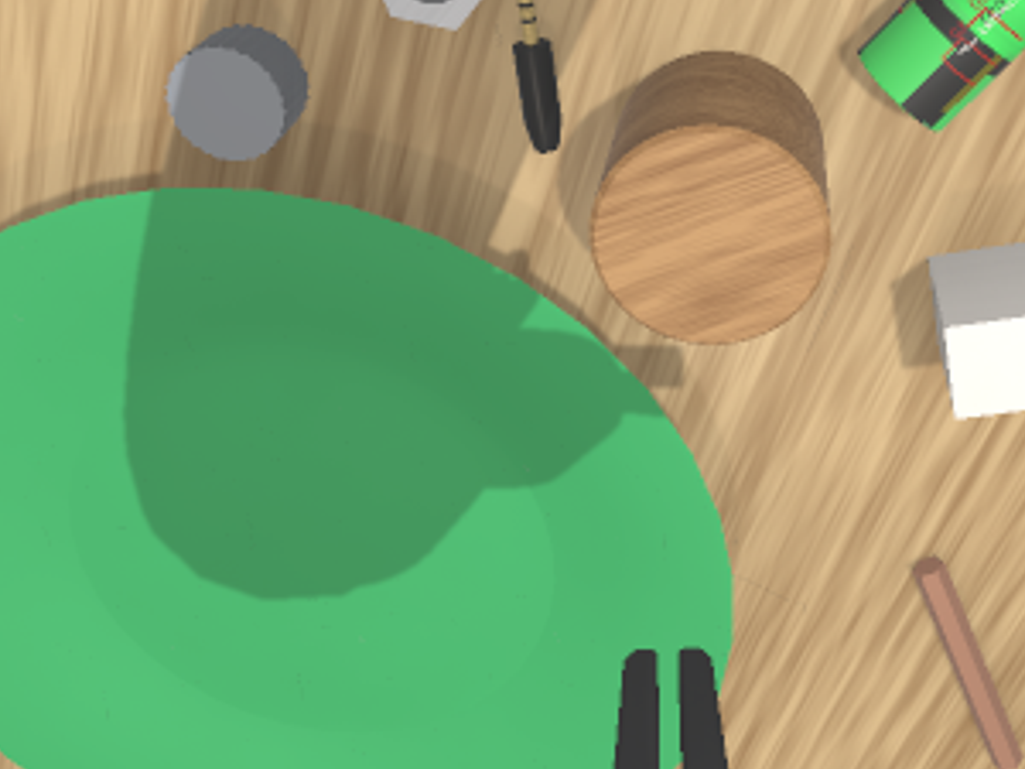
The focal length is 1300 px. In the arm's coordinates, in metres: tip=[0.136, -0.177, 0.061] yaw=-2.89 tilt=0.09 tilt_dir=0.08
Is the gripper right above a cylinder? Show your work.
Cylinder: at (712, 199)
Spot straight below the gripper: (714, 206)
Gap right in the picture: about 0.000 m
Gap up in the picture: about 0.002 m
Picture right, in the arm's axes = (cos(yaw), sin(yaw)) = (cos(-2.89), sin(-2.89)) = (-0.969, -0.249)
Picture up, in the arm's axes = (-sin(yaw), cos(yaw)) = (0.249, -0.969)
Move = gap right * picture right + gap up * picture up = 0.000 * (-0.969, -0.249) + 0.002 * (0.249, -0.969) = (0.000, -0.002) m
Goal = tip + move = (0.136, -0.177) + (0.000, -0.002) = (0.136, -0.179) m
Distance to move = sqrt(0.000^2 + (-0.002)^2) = 0.002 m
Lined up (within 0.02 m)? 0.002 < 0.02, so yes
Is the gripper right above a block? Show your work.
Block: at (1006, 329)
Spot straight below the gripper: (714, 206)
Gap right in the picture: about 0.065 m
Gap up in the picture: about -0.036 m
Picture right, in the arm's axes = (cos(yaw), sin(yaw)) = (cos(-2.89), sin(-2.89)) = (-0.969, -0.249)
Picture up, in the arm's axes = (-sin(yaw), cos(yaw)) = (0.249, -0.969)
Move = gap right * picture right + gap up * picture up = 0.065 * (-0.969, -0.249) + (-0.036) * (0.249, -0.969) = (-0.072, 0.019) m
Goal = tip + move = (0.136, -0.177) + (-0.072, 0.019) = (0.064, -0.158) m
Distance to move = sqrt((-0.072)^2 + 0.019^2) = 0.074 m
Lined up (within 0.02 m)? 0.074 >= 0.02, so no
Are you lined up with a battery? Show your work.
Battery: at (982, 5)
Spot straight below the gripper: (714, 206)
Gap right in the picture: about 0.055 m
Gap up in the picture: about 0.034 m
Picture right, in the arm's axes = (cos(yaw), sin(yaw)) = (cos(-2.89), sin(-2.89)) = (-0.969, -0.249)
Picture up, in the arm's axes = (-sin(yaw), cos(yaw)) = (0.249, -0.969)
Move = gap right * picture right + gap up * picture up = 0.055 * (-0.969, -0.249) + 0.034 * (0.249, -0.969) = (-0.045, -0.047) m
Goal = tip + move = (0.136, -0.177) + (-0.045, -0.047) = (0.091, -0.224) m
Distance to move = sqrt((-0.045)^2 + (-0.047)^2) = 0.065 m
Lined up (within 0.02 m)? 0.065 >= 0.02, so no
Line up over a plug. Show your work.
Plug: at (538, 80)
Spot straight below the gripper: (714, 206)
Gap right in the picture: about -0.042 m
Gap up in the picture: about 0.013 m
Picture right, in the arm's axes = (cos(yaw), sin(yaw)) = (cos(-2.89), sin(-2.89)) = (-0.969, -0.249)
Picture up, in the arm's axes = (-sin(yaw), cos(yaw)) = (0.249, -0.969)
Move = gap right * picture right + gap up * picture up = -0.042 * (-0.969, -0.249) + 0.013 * (0.249, -0.969) = (0.044, -0.002) m
Goal = tip + move = (0.136, -0.177) + (0.044, -0.002) = (0.180, -0.179) m
Distance to move = sqrt(0.044^2 + (-0.002)^2) = 0.044 m
Lined up to begin with (within 0.02 m)? 0.044 >= 0.02, so no
